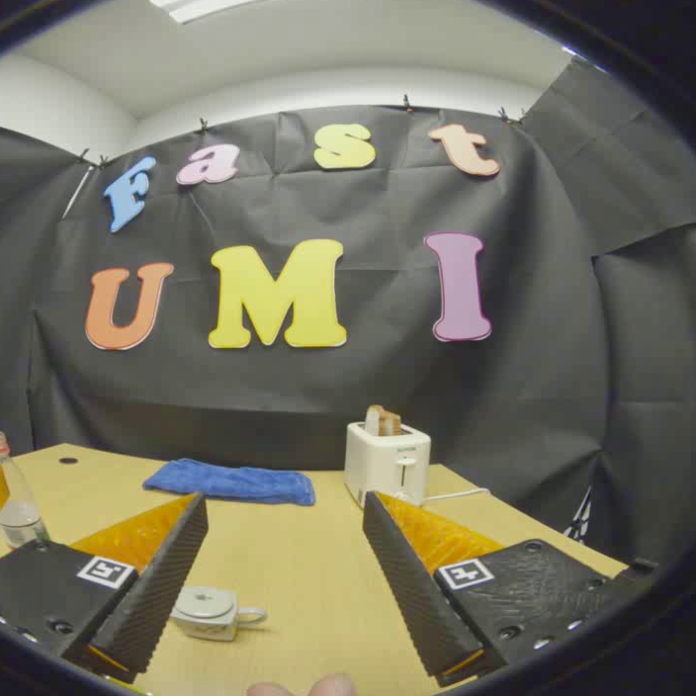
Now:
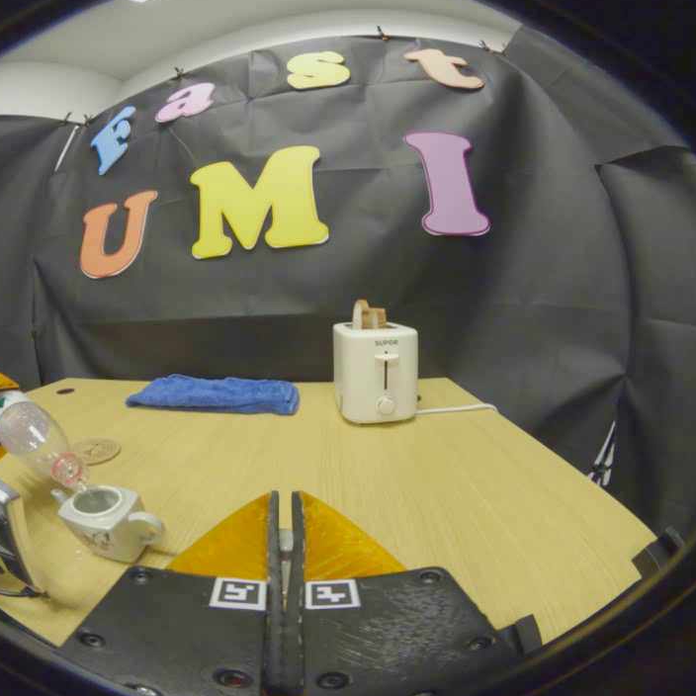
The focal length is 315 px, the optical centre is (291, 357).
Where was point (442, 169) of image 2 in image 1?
[455, 274]
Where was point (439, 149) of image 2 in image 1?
[454, 252]
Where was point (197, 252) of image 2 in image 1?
[213, 341]
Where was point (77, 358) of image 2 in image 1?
[74, 424]
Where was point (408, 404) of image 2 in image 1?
[420, 496]
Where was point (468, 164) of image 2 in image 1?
[478, 267]
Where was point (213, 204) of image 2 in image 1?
[233, 291]
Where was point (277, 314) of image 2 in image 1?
[291, 408]
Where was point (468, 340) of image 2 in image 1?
[463, 432]
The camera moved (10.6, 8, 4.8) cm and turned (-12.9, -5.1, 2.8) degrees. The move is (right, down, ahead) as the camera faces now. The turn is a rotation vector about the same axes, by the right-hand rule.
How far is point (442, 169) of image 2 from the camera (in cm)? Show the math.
Same point in image 1: (455, 274)
Lens distortion: too large to triangulate
Estimated depth ≈ 51.1 cm
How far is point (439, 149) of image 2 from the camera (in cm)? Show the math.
Same point in image 1: (454, 252)
Lens distortion: too large to triangulate
Estimated depth ≈ 49.6 cm
